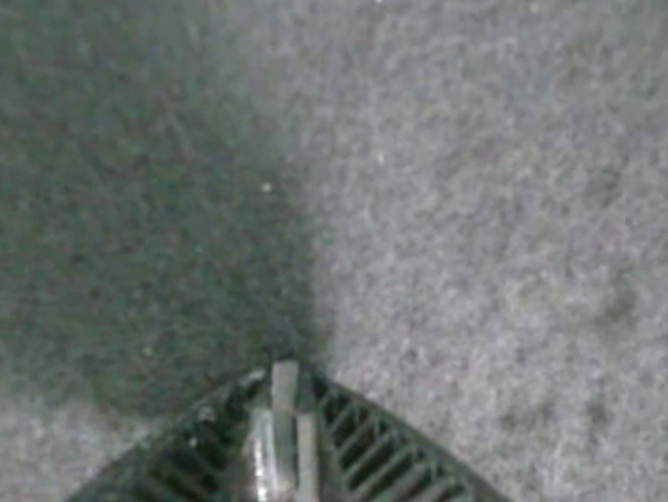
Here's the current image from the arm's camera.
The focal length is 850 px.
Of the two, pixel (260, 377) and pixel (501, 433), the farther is pixel (501, 433).
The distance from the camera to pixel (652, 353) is 0.16 m.
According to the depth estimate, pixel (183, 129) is 0.14 m from the camera.
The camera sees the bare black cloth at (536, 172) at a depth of 0.15 m.
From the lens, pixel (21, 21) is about 0.13 m away.
